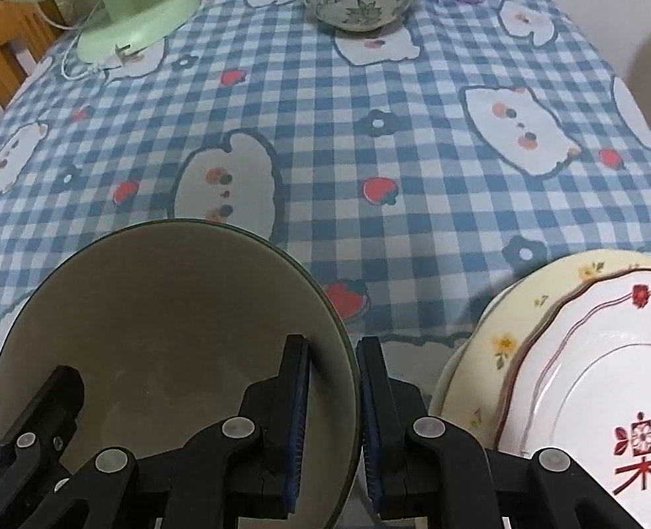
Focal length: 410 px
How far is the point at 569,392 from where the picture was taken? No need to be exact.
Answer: Somewhere near 16cm.
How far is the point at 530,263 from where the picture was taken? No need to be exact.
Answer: Somewhere near 22cm.
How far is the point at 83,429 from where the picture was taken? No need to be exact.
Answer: Somewhere near 13cm.
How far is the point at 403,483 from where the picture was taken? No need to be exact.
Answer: Somewhere near 7cm.
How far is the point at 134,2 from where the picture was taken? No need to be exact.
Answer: Somewhere near 41cm.
